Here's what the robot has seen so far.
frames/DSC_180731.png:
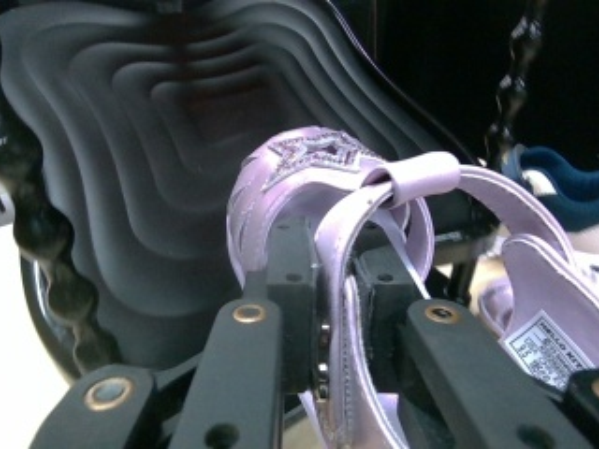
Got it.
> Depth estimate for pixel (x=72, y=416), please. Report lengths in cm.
5.2 centimetres from the camera.
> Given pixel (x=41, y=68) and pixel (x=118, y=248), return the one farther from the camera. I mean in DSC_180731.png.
Pixel (x=41, y=68) is further.
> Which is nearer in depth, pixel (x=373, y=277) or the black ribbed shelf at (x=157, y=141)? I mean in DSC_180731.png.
pixel (x=373, y=277)
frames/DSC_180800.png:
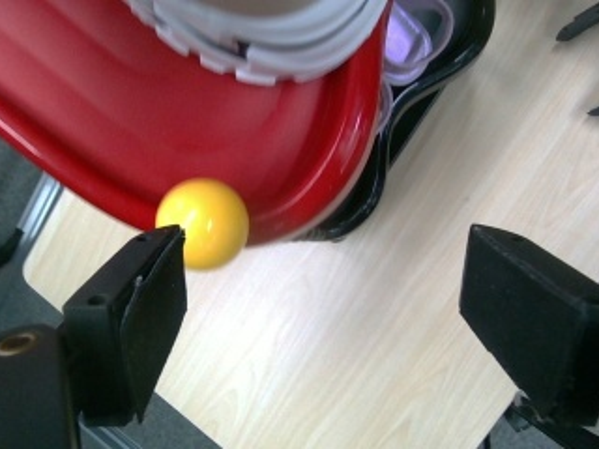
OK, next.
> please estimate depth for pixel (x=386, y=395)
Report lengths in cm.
About 45.6 centimetres.
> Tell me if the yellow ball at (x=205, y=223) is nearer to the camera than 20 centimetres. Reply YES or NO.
YES
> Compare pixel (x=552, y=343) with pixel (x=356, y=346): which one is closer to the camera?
The closer one is pixel (x=552, y=343).
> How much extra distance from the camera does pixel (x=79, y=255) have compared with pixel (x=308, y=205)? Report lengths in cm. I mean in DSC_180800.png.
Around 37.6 centimetres deeper.
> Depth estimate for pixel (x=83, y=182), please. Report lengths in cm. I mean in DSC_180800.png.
I'd say 14.4 centimetres.
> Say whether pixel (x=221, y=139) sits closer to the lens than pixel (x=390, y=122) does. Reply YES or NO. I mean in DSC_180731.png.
YES
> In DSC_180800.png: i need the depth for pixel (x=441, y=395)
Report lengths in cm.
I'd say 44.4 centimetres.
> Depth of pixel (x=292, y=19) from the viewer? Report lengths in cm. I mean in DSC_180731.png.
Close to 34.1 centimetres.
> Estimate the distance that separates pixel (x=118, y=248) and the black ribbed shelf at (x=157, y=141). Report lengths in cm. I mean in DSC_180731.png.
Just about 7.7 centimetres.
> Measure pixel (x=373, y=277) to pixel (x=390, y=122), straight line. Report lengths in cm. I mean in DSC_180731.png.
Looks like 24.3 centimetres.
